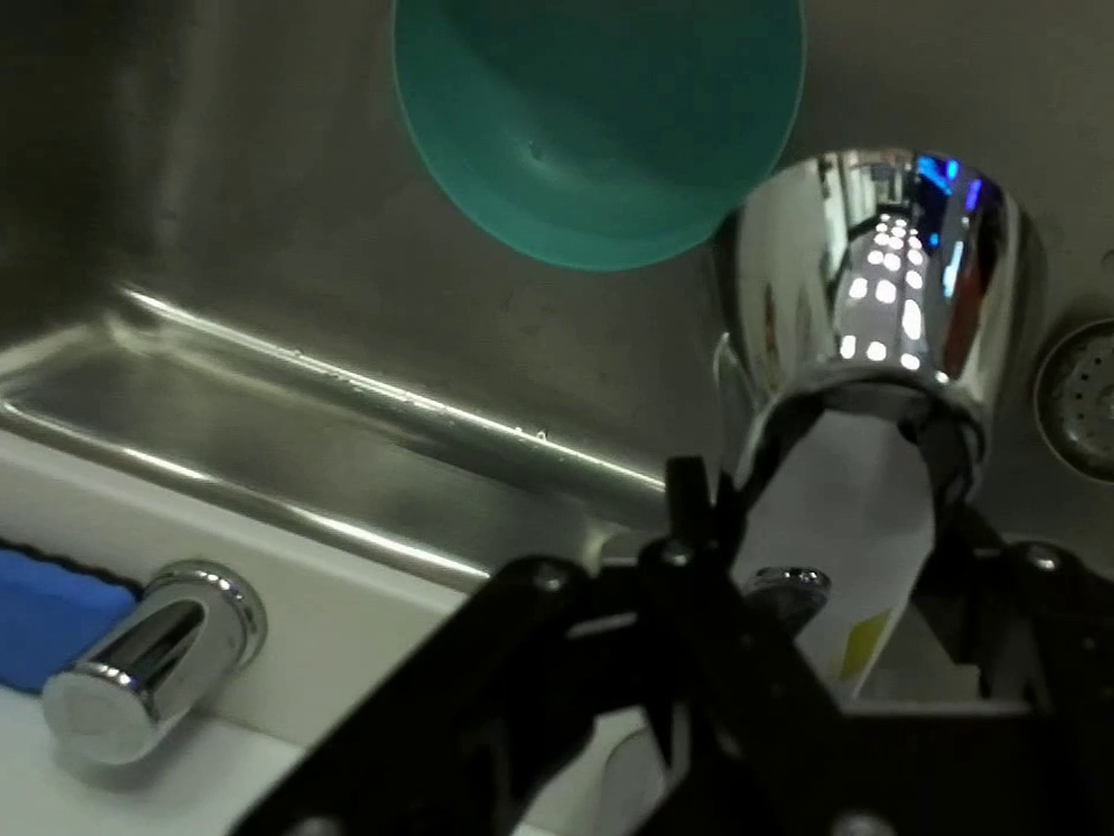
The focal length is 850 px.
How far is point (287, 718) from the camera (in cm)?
37.5
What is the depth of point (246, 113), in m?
0.439
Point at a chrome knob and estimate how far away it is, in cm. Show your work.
Position in the image: (187, 640)
Endpoints: (116, 627), (193, 706)
Span in the image = √((193 − 116)² + (706 − 627)²) = 110 px
Real span ≈ 4.1 cm
Depth = focal length × real span ÷ span in the image = 850 × 4.1 ÷ 110 = 31.7 cm
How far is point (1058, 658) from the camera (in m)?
0.096
